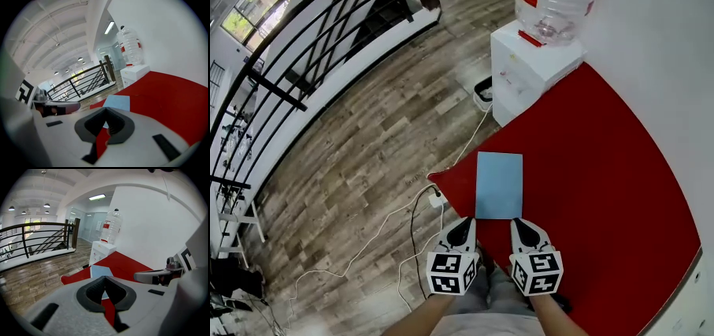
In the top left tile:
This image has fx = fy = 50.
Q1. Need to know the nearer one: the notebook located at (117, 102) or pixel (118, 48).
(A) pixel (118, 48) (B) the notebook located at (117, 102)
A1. B

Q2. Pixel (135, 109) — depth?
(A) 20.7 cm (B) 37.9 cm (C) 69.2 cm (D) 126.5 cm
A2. A

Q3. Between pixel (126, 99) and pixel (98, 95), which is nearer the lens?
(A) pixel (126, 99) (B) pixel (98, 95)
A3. A

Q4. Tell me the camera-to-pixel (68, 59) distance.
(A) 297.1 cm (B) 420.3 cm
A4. B

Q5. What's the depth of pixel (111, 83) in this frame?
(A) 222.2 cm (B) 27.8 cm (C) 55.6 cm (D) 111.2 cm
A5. A

